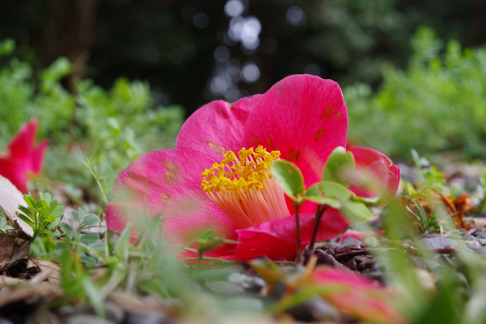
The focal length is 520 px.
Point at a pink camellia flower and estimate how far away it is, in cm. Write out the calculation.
Location: (247, 172)
Endpoints: (106, 220), (378, 152)
Apparent size = √((378 − 106)² + (220 − 152)²) = 280 px
Actual size ≈ 8.0 cm
Depth = focal length × actual size / apparent size = 520 × 8.0 / 280 = 14.9 cm
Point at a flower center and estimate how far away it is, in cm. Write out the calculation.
Location: (245, 187)
Endpoints: (215, 162), (282, 217)
Apparent size = √((282 − 215)² + (217 − 162)²) = 87 px
Actual size ≈ 2.4 cm
Depth = focal length × actual size / apparent size = 520 × 2.4 / 87 = 14.3 cm
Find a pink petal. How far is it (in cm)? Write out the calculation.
Location: (167, 196)
Endpoints: (117, 180), (234, 224)
Apparent size = √((234 − 117)² + (224 − 180)²) = 125 px
Actual size ≈ 3.6 cm
Depth = focal length × actual size / apparent size = 520 × 3.6 / 125 = 15.0 cm
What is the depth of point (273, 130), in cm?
15.3
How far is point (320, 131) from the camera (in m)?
0.14
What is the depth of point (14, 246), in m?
0.14
